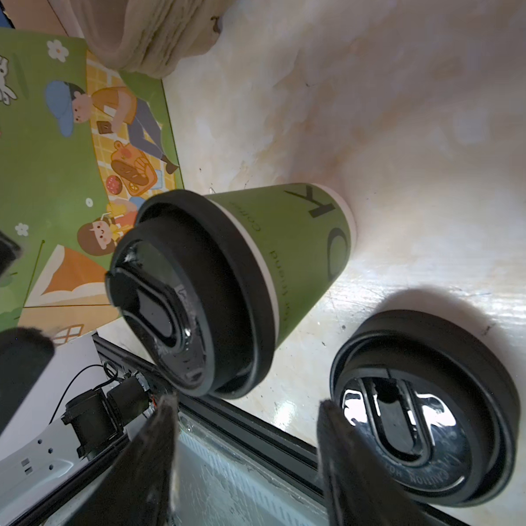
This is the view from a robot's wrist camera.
Operator: Distance of the green cup located at (225, 265) from the gripper fingertips in cm?
Robot: I'd put it at 4.6 centimeters.
Operator: In the image from the wrist camera, what shift lines the gripper up on the round black sip lid located at (182, 283) in cm?
Robot: 2.1 centimeters to the left and 3.1 centimeters up, roughly.
Operator: how much further does the gripper need to advance to be level with the round black sip lid located at (182, 283)
Answer in cm.
Robot: About 2.6 centimeters.
